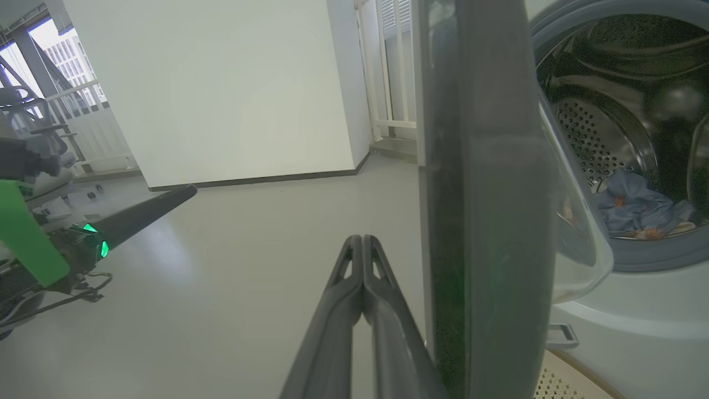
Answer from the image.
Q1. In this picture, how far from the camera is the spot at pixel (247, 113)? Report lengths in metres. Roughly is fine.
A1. 1.81 metres

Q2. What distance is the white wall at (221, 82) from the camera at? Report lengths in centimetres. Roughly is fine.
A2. 175 centimetres

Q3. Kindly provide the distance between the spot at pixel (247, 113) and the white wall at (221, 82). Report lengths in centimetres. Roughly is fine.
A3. 25 centimetres

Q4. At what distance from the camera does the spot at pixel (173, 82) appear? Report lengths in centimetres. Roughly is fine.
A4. 173 centimetres

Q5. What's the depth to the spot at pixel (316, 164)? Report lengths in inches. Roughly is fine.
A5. 77 inches

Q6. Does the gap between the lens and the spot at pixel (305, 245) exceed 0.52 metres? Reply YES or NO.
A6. YES

